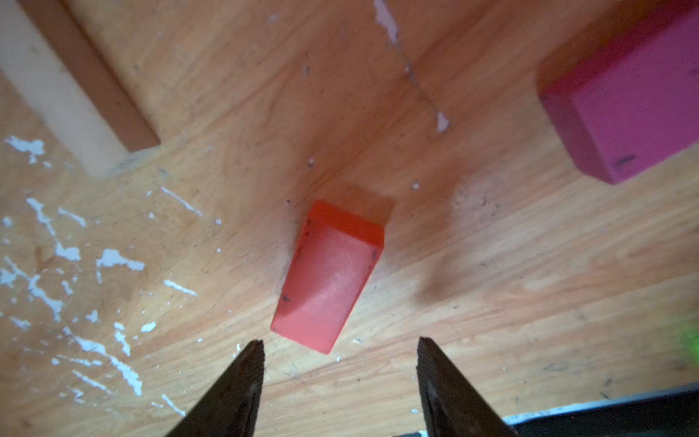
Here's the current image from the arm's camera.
What left/right and up/down correction puts the red block @ 340,241 dead ahead of the jaws?
Answer: Left by 0.1 inches, then up by 1.6 inches
From the fingertips, how far forward (along the gripper axis) is the red block @ 340,241?
Answer: 0.5 inches
In the wrist camera image, what side-to-side and up-down translation aligns the tool tip with the magenta block @ 622,108?
Answer: Right by 2.7 inches, then up by 3.3 inches
